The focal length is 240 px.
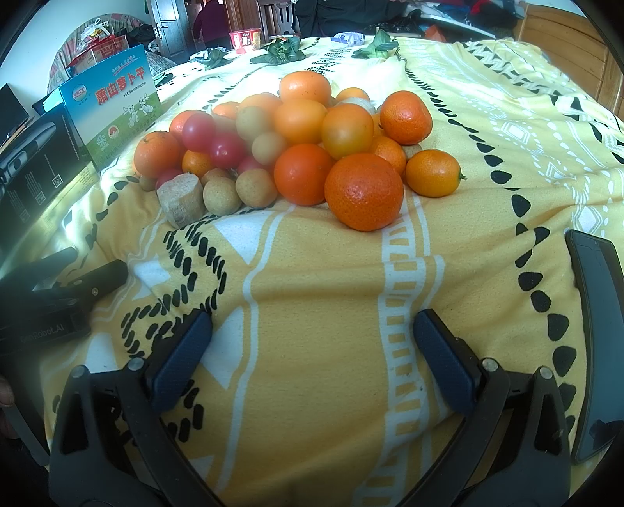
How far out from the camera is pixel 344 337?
90mm

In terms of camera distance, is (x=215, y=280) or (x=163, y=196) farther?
(x=163, y=196)

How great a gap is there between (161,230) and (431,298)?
0.17 metres

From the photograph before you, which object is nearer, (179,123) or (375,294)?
(375,294)

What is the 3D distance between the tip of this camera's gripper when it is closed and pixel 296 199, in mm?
66

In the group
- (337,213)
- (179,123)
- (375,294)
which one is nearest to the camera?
(375,294)

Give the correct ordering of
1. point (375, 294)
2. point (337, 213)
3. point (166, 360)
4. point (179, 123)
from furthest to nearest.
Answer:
point (179, 123) > point (337, 213) > point (375, 294) > point (166, 360)

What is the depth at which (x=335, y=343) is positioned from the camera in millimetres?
89

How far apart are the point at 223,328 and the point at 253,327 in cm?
1.5

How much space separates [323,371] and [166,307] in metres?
0.09

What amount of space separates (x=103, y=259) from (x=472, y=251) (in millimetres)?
236

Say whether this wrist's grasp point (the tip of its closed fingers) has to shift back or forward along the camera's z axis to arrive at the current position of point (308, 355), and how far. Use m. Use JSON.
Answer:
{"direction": "back", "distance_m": 0.043}

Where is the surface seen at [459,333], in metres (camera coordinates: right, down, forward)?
(0.067, 0.038, 0.086)

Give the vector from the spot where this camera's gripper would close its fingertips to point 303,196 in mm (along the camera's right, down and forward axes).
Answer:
(-4, -66, 6)

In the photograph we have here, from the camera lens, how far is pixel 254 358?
87 millimetres

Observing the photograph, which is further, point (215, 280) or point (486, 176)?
point (486, 176)

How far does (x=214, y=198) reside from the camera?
5.53 inches

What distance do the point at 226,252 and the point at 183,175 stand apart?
79 millimetres

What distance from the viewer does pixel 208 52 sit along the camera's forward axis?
528 mm

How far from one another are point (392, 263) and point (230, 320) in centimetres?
7.7

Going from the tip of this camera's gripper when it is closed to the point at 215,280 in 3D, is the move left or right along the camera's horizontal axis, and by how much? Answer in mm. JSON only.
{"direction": "left", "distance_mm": 45}

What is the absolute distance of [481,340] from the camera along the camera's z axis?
0.263 ft

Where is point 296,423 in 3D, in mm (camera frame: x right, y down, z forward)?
(-4, 63, 70)

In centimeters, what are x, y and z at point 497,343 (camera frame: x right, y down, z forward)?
(8.5, 4.3, 7.6)

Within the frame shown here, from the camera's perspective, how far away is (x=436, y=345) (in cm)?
7.9

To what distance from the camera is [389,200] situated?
0.11 meters

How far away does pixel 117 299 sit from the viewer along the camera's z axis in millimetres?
110
